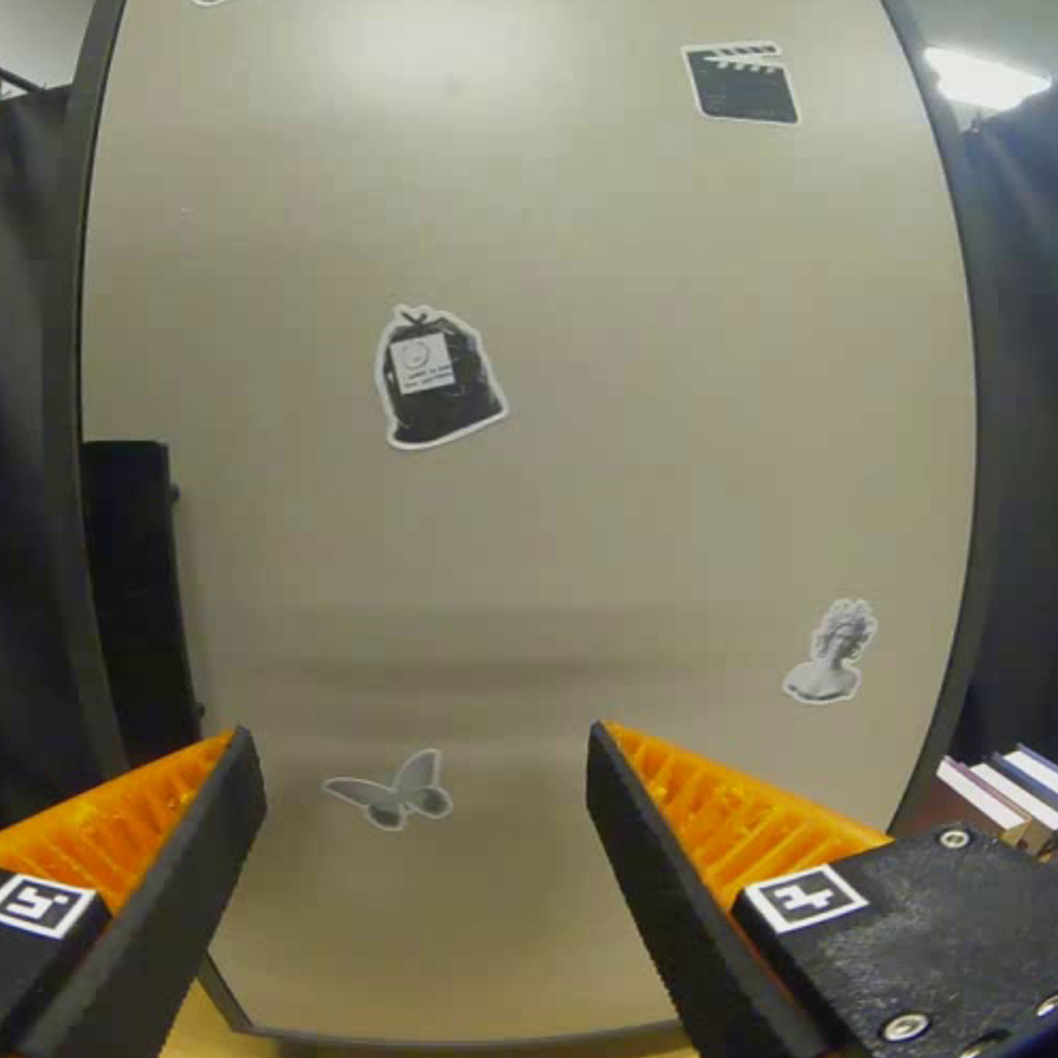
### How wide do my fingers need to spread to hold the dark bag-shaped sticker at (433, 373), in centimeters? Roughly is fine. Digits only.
4

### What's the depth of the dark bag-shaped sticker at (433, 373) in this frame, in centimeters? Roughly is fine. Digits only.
22

